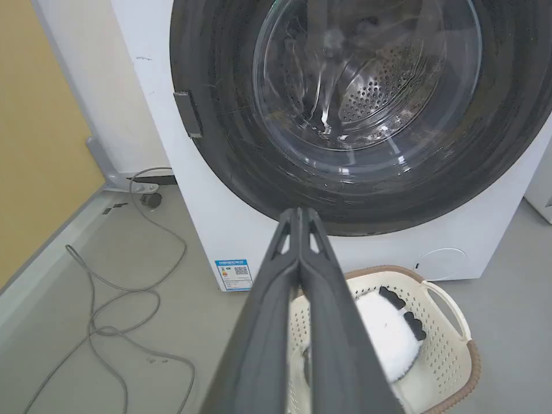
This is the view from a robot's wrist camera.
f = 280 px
Q: Which of the surface at <115, 264> or the surface at <290, 51> is the shorter distance from the camera?
A. the surface at <115, 264> B. the surface at <290, 51>
A: B
Q: Taking the surface at <158, 361> as the closer one, how much farther is the surface at <9, 129>?
A. 19.1cm B. 13.5cm
A: B
Q: How far from the camera would you say the perforated drum at <372, 98> is?
A. 22.0cm B. 41.6cm
A: B
Q: I want the one farther from the camera, the surface at <430, 141> or the surface at <522, 91>.
A. the surface at <522, 91> B. the surface at <430, 141>
A: B
Q: need distance the perforated drum at <372, 98> to the surface at <158, 361>
A. 237.4cm B. 65.8cm C. 125.0cm D. 34.6cm
A: B
Q: please estimate depth for the surface at <8, 184>
A. 246.8cm B. 75.3cm C. 136.4cm D. 446.8cm
A: B
Q: distance from the surface at <290, 51> to the surface at <430, 141>?
A. 25.2cm B. 16.1cm
A: A
